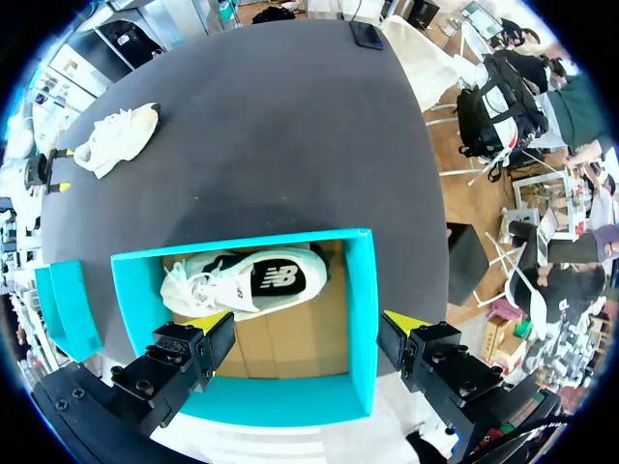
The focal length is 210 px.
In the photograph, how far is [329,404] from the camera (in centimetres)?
26.4

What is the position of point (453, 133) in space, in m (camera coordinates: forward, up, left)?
(1.152, 0.807, -1.138)

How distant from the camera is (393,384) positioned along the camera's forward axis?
1.150m

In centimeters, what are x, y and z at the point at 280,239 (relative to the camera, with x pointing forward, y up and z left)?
(21.2, -0.3, 2.9)

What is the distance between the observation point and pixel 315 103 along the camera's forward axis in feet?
1.150

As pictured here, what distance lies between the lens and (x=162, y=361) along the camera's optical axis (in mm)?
50

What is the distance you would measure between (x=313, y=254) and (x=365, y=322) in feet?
0.374

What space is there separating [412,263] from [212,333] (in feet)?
1.234

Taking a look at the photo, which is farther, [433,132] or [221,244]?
[433,132]

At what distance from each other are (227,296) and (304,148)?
0.279 metres

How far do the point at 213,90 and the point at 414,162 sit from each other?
18.53 inches

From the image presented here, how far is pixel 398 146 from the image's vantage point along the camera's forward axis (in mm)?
358

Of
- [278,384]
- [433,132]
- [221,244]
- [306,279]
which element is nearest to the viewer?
[221,244]

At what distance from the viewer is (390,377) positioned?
1.152 m

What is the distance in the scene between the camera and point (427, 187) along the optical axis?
36.1 cm

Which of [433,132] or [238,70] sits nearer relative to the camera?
[238,70]

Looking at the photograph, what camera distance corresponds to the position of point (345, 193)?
0.354 m

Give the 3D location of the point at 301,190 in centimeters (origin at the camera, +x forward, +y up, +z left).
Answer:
(35.1, 8.0, 1.1)

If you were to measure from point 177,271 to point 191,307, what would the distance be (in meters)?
0.060

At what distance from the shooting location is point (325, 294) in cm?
35.1

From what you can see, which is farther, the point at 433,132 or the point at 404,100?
the point at 433,132

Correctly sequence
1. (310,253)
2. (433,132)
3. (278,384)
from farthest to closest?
(433,132) > (278,384) > (310,253)

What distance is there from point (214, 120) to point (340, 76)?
29.3 centimetres
